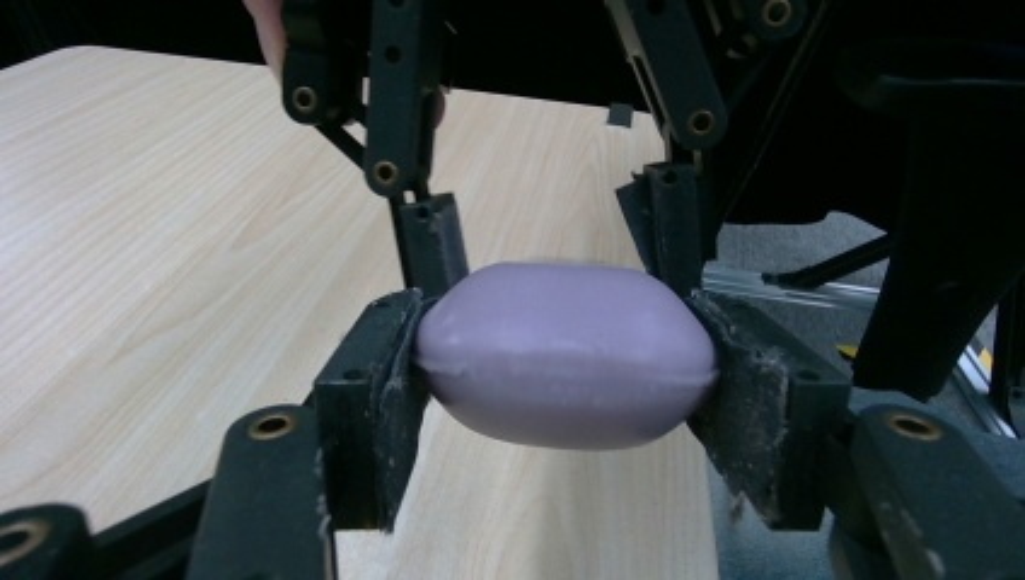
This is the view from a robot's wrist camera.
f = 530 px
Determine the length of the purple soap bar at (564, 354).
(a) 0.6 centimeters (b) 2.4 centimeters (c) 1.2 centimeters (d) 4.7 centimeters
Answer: d
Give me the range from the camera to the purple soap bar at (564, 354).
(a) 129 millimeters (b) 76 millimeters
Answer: b
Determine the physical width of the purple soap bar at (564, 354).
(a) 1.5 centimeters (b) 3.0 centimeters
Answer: b
